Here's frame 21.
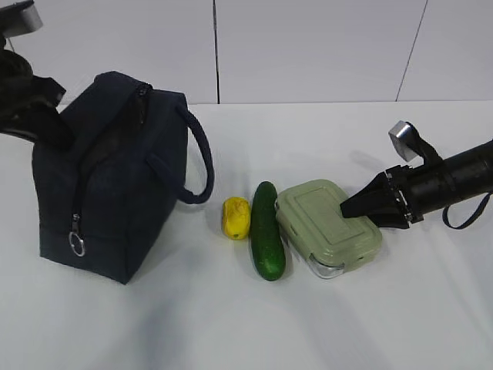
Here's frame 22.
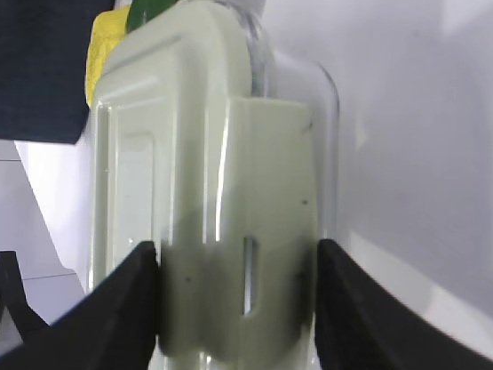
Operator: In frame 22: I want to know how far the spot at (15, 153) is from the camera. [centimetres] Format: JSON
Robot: {"answer_cm": 121.4}
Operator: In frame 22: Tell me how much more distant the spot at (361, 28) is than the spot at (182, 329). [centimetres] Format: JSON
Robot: {"answer_cm": 4.3}
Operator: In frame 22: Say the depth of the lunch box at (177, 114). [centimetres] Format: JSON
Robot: {"answer_cm": 10.2}
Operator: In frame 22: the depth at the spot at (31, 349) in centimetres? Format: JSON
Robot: {"answer_cm": 7.0}
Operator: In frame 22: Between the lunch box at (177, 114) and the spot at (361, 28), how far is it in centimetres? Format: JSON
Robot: {"answer_cm": 7.8}
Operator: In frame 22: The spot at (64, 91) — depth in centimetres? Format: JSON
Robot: {"answer_cm": 32.7}
